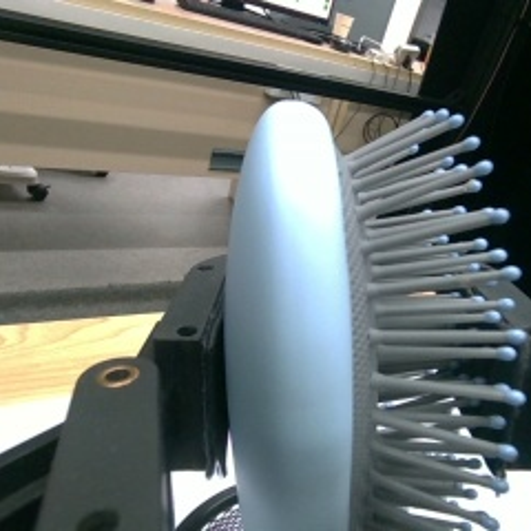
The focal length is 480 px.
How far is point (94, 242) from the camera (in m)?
1.56
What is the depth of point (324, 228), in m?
0.07
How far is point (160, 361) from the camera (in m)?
0.08
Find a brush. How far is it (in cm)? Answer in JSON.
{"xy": [366, 330], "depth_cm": 8.4}
